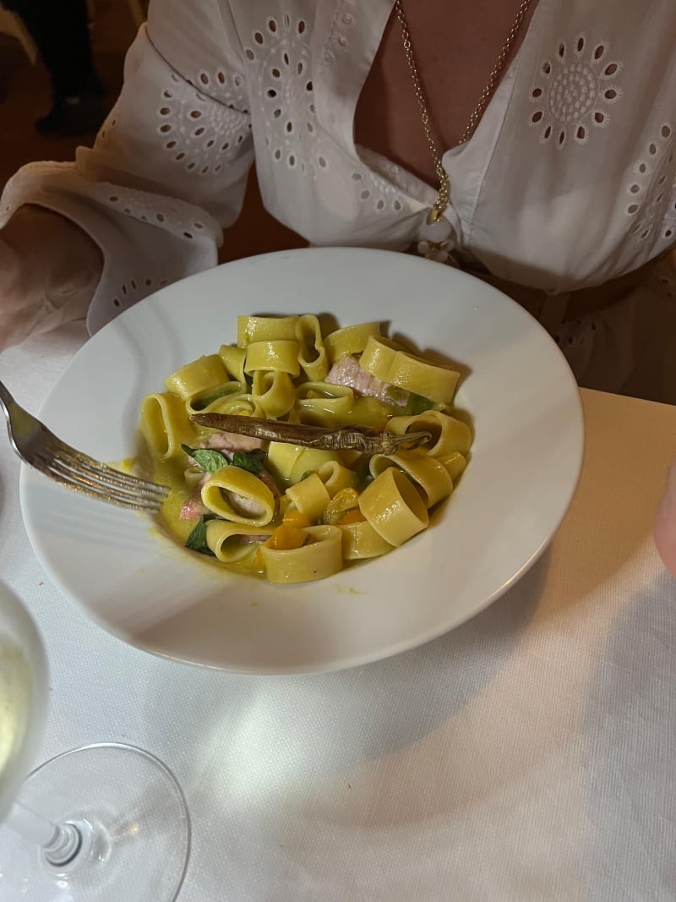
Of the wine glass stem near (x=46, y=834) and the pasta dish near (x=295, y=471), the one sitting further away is the pasta dish.
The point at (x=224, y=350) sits five hundred seven millimetres from the camera.
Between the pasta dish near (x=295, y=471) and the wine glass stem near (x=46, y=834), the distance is one hundred ninety-one millimetres.
